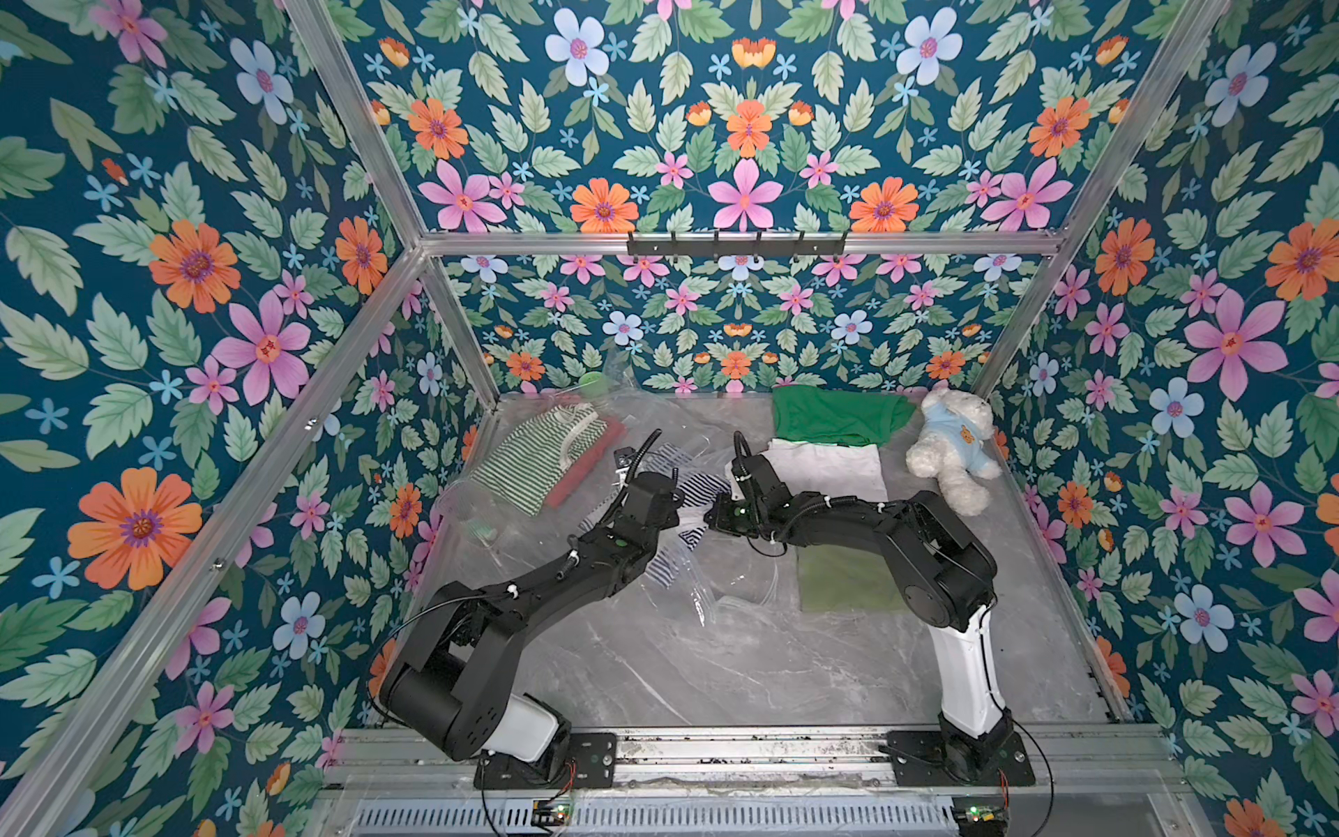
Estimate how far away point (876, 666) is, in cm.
84.0
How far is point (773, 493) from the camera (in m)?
0.804
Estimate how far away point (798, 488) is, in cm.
105.6
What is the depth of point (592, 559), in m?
0.606
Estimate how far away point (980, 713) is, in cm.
62.3
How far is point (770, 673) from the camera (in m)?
0.830
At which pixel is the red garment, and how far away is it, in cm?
(592, 453), 106.2 cm
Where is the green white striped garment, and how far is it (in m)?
(523, 468), 1.039 m
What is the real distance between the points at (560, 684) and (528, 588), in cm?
40.0
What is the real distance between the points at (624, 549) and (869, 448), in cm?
64.7
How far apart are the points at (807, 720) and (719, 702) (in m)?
0.139
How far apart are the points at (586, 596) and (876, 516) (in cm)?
35.3
